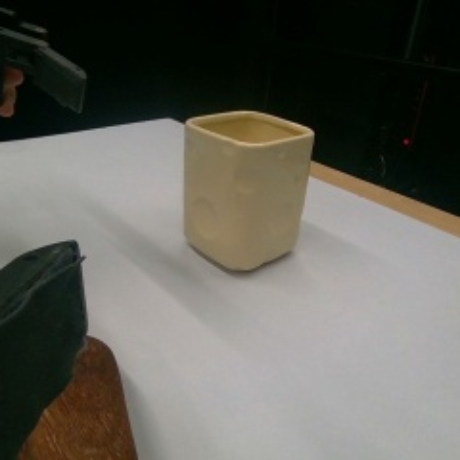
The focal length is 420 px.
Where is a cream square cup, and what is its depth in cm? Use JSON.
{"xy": [250, 148], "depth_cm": 28.1}
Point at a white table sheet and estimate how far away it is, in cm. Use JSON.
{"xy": [303, 359], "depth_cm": 26.2}
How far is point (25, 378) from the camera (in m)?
0.066
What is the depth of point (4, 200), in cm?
42.4
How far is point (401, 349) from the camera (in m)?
0.276
